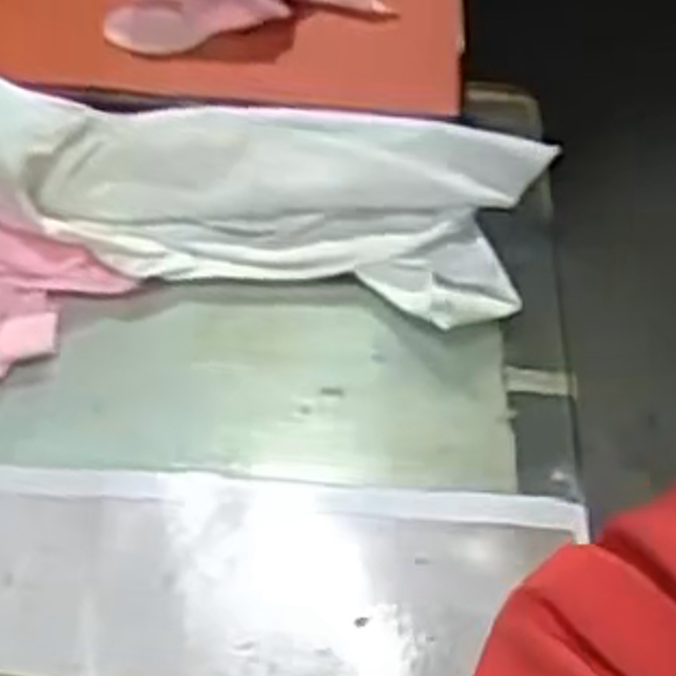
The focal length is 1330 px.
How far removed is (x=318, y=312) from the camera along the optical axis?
557mm

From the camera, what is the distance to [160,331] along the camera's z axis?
54.5 centimetres

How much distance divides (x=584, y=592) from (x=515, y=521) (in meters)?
0.180

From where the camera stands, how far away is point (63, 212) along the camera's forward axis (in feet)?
1.868

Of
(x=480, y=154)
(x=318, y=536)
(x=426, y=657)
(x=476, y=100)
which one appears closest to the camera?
(x=426, y=657)

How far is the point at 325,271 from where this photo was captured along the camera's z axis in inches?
22.64

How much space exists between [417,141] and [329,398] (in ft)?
0.500

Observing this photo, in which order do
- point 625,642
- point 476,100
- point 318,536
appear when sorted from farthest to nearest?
point 476,100
point 318,536
point 625,642

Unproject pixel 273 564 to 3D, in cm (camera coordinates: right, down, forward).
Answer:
(-2.1, 7.2, 42.5)

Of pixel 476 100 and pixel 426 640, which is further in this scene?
pixel 476 100

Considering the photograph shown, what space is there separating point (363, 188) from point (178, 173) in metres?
0.080

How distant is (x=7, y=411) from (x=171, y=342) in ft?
0.243

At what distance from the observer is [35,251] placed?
22.01 inches

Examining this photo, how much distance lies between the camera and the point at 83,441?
1.581ft

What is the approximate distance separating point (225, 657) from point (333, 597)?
0.131 ft

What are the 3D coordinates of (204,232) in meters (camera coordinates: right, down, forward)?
(-0.056, -0.044, 0.581)

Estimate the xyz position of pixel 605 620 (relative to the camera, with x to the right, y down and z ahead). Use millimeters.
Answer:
(54, 57, 262)

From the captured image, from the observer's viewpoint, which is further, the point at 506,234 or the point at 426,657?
the point at 506,234

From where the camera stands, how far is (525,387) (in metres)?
0.520

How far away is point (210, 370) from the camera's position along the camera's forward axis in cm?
52.5

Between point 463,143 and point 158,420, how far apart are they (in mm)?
205

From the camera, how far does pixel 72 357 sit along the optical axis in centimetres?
53.1

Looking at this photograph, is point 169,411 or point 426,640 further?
point 169,411
